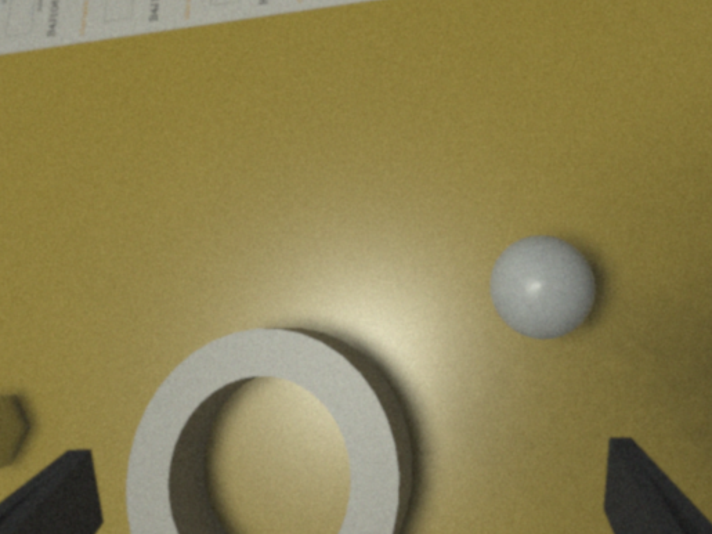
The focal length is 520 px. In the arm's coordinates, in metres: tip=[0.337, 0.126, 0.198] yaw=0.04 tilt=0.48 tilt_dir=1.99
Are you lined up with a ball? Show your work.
Ball: pixel (542, 287)
Where the gripper would land: (466, 374)
Offset right in the image ~ 0.032 m
Offset up in the image ~ 0.033 m
Image right, in the arm's axes = (cos(yaw), sin(yaw)) = (cos(0.04), sin(0.04)) = (0.999, 0.040)
Image up, in the arm's axes = (-sin(yaw), cos(yaw)) = (-0.040, 0.999)
Move = offset right * image right + offset up * image up = 0.032 * (0.999, 0.040) + 0.033 * (-0.040, 0.999) = (0.031, 0.034) m
New position = tip + move = (0.337, 0.126) + (0.031, 0.034) = (0.368, 0.160) m
Distance to move = sqrt(0.031**2 + 0.034**2) = 0.046 m
Lined up (within 0.02 m)? 0.046 >= 0.02, so no
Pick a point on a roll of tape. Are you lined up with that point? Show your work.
Roll of tape: pixel (210, 383)
Where the gripper would land: (466, 374)
Offset right in the image ~ -0.103 m
Offset up in the image ~ -0.001 m
Image right, in the arm's axes = (cos(yaw), sin(yaw)) = (cos(0.04), sin(0.04)) = (0.999, 0.040)
Image up, in the arm's axes = (-sin(yaw), cos(yaw)) = (-0.040, 0.999)
Move = offset right * image right + offset up * image up = -0.103 * (0.999, 0.040) + (-0.001) * (-0.040, 0.999) = (-0.103, -0.005) m
New position = tip + move = (0.337, 0.126) + (-0.103, -0.005) = (0.234, 0.121) m
Distance to move = sqrt((-0.103)**2 + (-0.005)**2) = 0.103 m
Lined up (within 0.02 m)? 0.103 >= 0.02, so no
